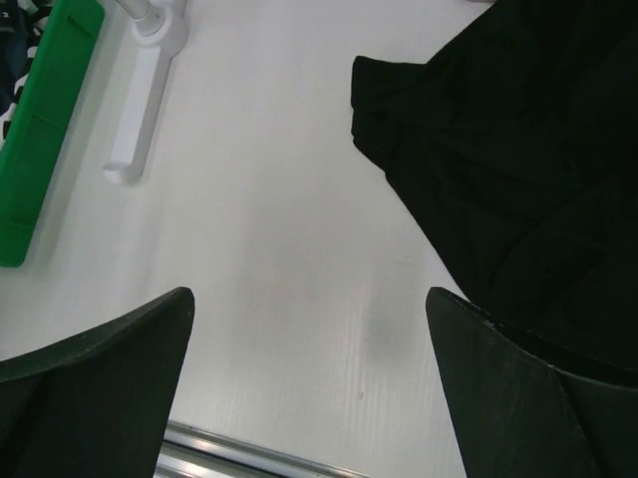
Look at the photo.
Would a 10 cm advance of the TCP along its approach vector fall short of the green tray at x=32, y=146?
Yes.
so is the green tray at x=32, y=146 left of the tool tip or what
Yes.
